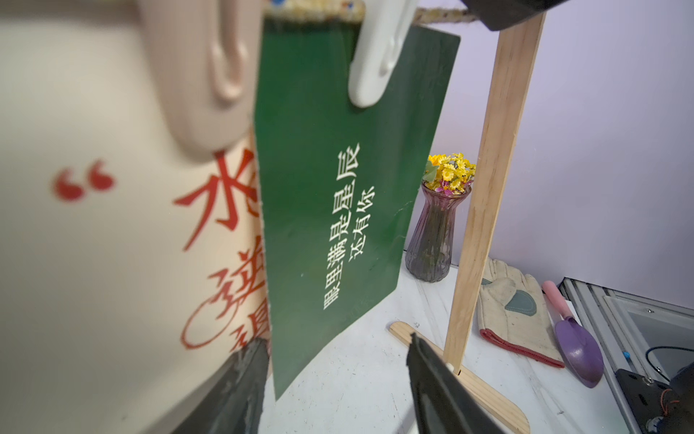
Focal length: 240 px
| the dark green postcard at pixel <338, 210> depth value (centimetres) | 11.9 |
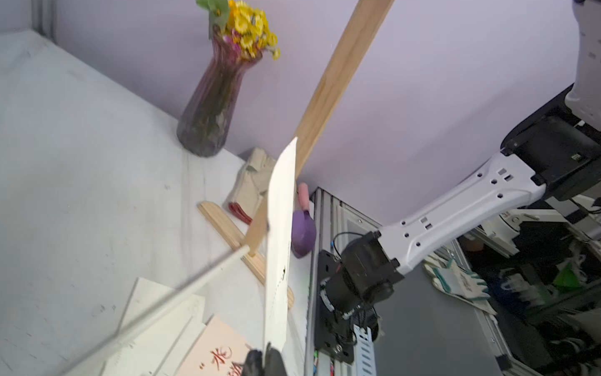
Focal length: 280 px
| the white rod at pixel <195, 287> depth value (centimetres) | 35.8 |
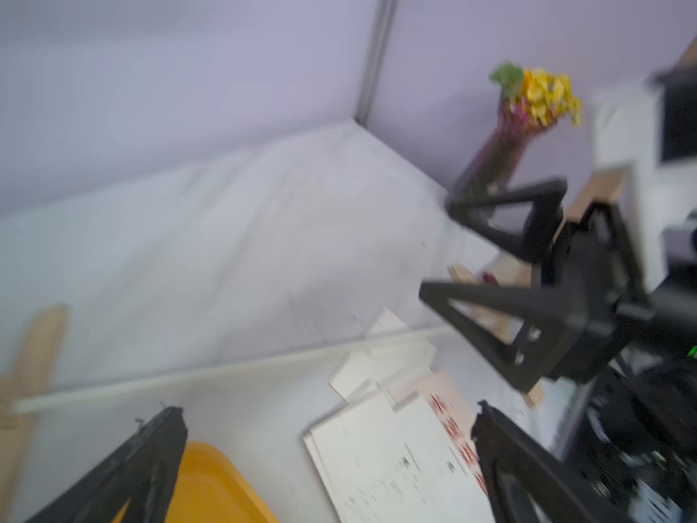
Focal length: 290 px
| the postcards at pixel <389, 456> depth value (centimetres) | 33.4 |
